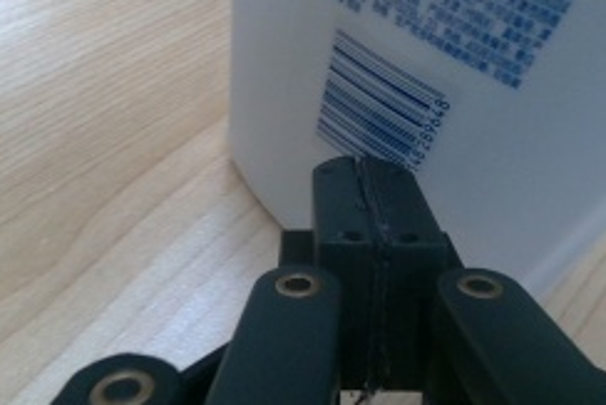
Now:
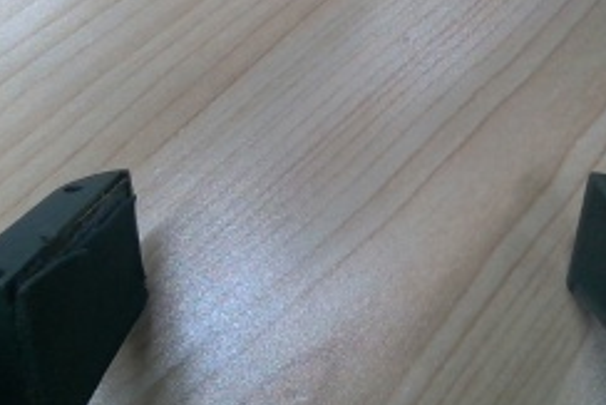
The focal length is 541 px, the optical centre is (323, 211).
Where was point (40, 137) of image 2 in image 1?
hidden
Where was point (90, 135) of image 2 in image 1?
hidden
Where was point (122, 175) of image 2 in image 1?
on the gripper
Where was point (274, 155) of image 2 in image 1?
hidden
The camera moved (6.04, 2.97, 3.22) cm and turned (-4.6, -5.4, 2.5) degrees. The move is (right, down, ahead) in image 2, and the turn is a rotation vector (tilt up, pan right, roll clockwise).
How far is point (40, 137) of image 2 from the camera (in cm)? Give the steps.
Match in image 1: hidden, so can't triangulate
Estimated depth ≈ 11.4 cm
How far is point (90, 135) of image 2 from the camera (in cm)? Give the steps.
Match in image 1: hidden, so can't triangulate
Estimated depth ≈ 11.5 cm
